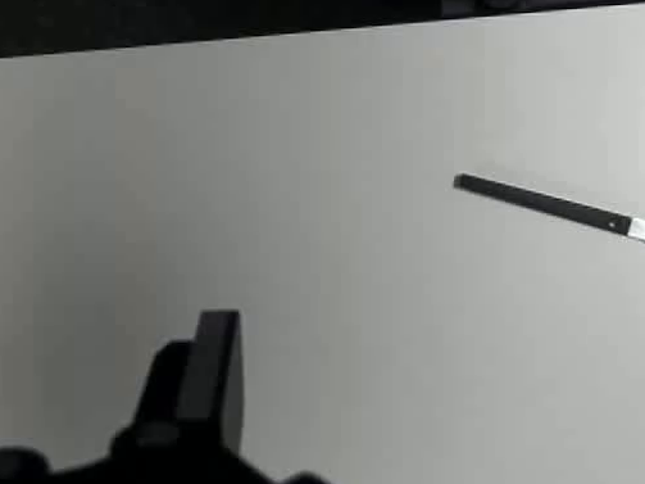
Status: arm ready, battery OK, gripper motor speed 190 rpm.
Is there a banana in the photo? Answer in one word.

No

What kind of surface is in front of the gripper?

A plain, pale grey or white surface

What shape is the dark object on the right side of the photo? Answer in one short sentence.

It is long, thin and straight.

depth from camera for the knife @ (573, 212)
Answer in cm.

Approximately 58.0 cm.

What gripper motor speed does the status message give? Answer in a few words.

190 rpm

